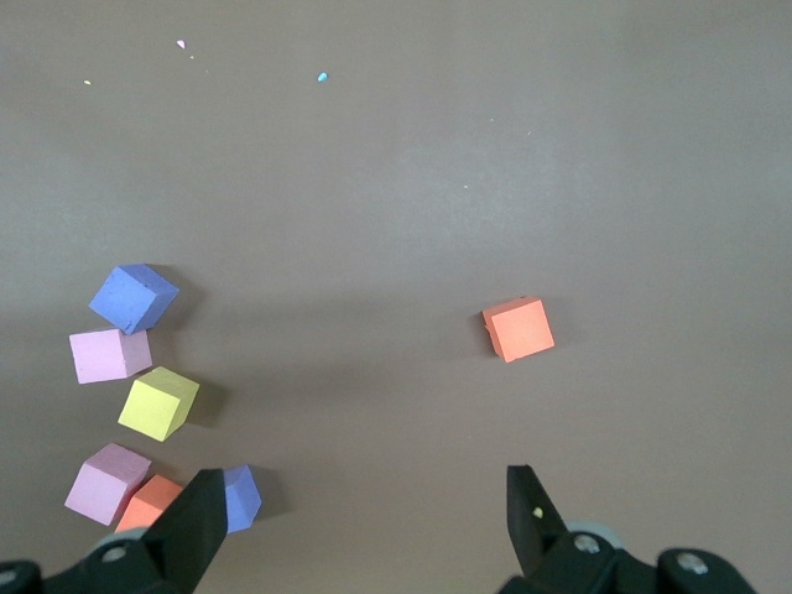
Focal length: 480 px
Should the light blue block near (136, 296) be moved right or left so that it lands in the horizontal middle of the photo?
Answer: right
vertically in the picture, does the yellow block near (161, 399) go down or up to reach the light blue block near (136, 296)?
Answer: up
Can you confirm whether the yellow block near (161, 399) is narrower than 10 centimetres? Answer yes or no.
Answer: yes
For the yellow block near (161, 399) to end up horizontally centred in the image, which way sideways does it need to move?
Answer: right
Is the width of the light blue block near (136, 296) too great for fingers that open to 13 centimetres? Answer yes or no.
Answer: no
Picture-wise, is the light blue block near (136, 296) up or down from the pink block near (111, 475)?
Answer: up
